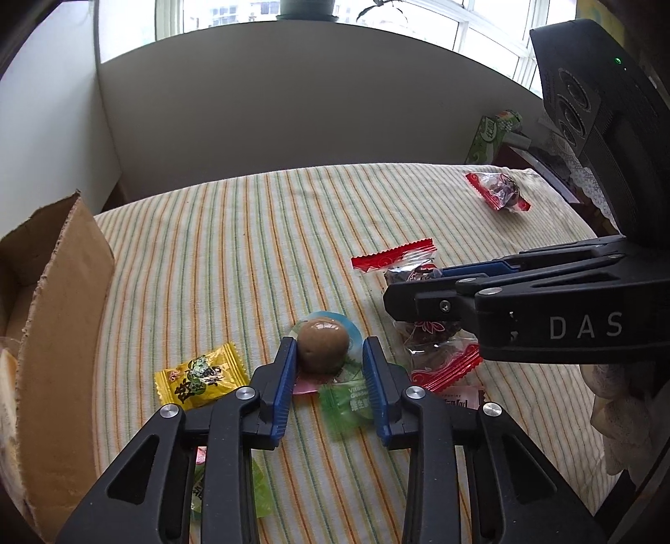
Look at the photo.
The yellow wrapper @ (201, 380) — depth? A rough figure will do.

About 10 cm.

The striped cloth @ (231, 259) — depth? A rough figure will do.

About 16 cm.

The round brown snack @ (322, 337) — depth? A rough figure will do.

About 11 cm.

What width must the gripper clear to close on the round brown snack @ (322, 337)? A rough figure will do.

About 2 cm.

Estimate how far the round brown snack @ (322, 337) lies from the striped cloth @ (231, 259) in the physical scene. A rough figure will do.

About 8 cm.

